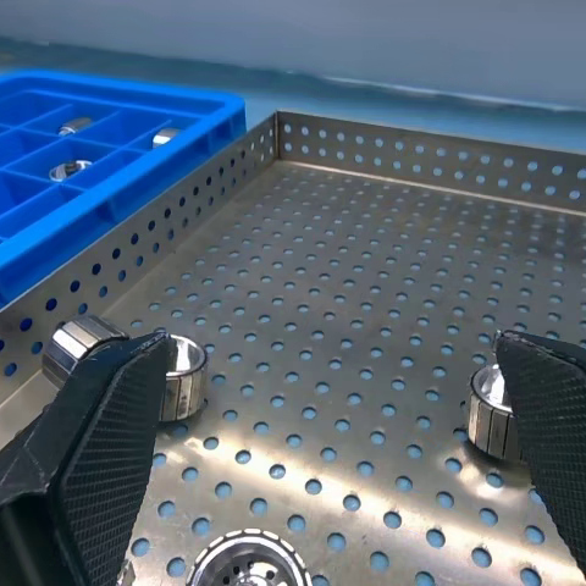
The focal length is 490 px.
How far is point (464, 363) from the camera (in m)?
0.280
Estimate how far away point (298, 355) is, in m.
0.285
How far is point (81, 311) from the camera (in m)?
0.294
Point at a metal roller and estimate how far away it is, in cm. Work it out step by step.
Pixel: (248, 565)
Edge pixels: (198, 557), (299, 557)
Size in pixels = 299 - 198 = 101 px
True size ≈ 3.9 cm
Depth = focal length * true size / size in pixels = 490 * 3.9 / 101 = 18.9 cm
